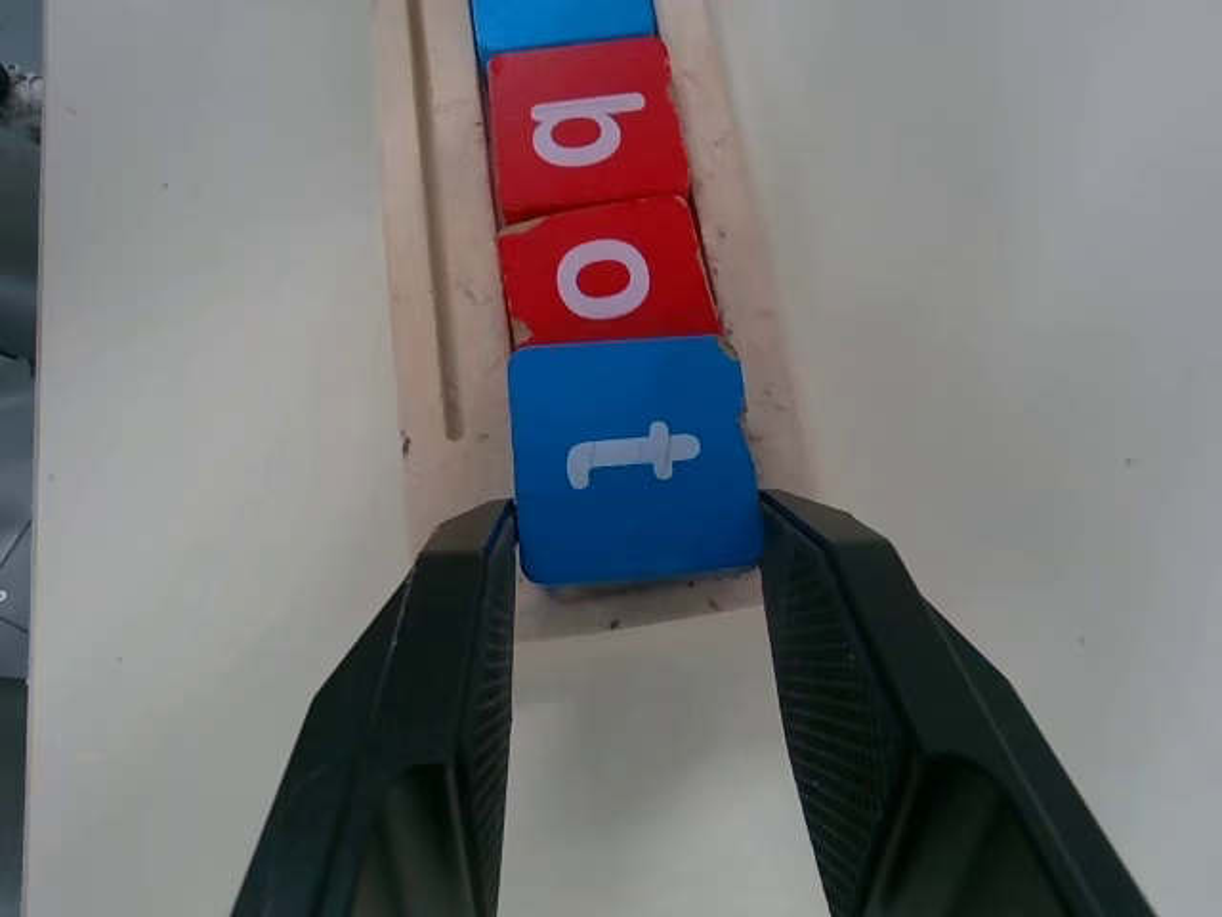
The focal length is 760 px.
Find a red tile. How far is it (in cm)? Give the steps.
Location: (587, 134)
Edges: (491, 141), (675, 110)
Apparent size = √((675 - 491)² + (141 - 110)²) = 187 px
Physical size ≈ 2.7 cm
Depth = focal length × physical size / apparent size = 760 × 2.7 / 187 = 11.0 cm
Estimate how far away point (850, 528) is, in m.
0.080
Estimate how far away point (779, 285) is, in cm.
11.2
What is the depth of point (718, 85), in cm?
12.1
